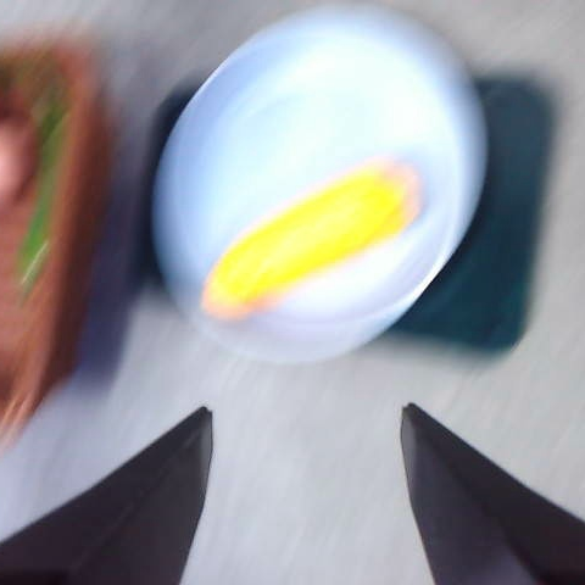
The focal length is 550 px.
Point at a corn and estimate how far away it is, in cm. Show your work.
Position in the image: (311, 235)
Edges: (287, 209), (322, 274)
Apparent size = sqrt((322 - 287)^2 + (274 - 209)^2) = 74 px
Physical size ≈ 4.0 cm
Depth = focal length * physical size / apparent size = 550 * 4.0 / 74 = 29.7 cm
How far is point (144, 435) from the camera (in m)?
0.377
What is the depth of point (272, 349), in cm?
34.0
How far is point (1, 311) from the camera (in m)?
0.437
